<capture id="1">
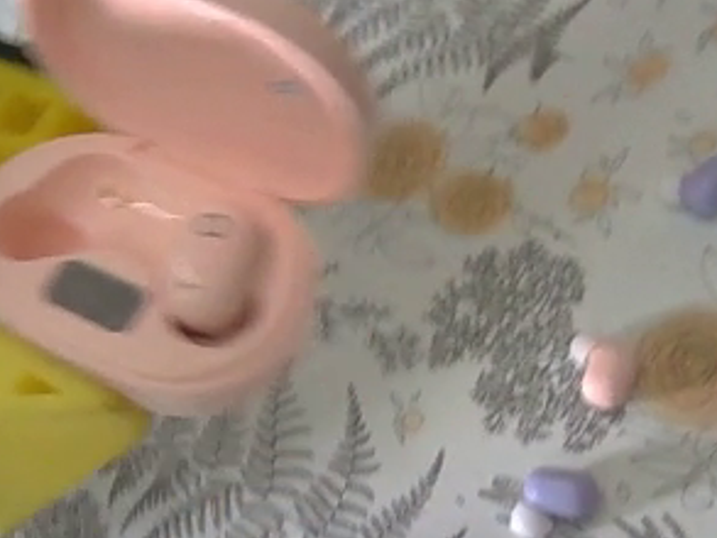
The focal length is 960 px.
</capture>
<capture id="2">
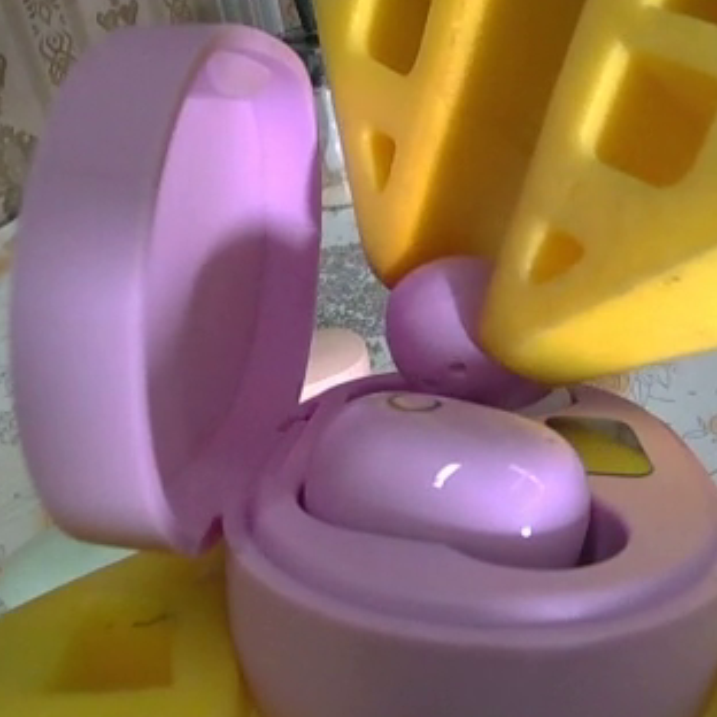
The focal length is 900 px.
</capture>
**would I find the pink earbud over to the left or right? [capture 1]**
left

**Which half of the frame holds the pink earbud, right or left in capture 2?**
right

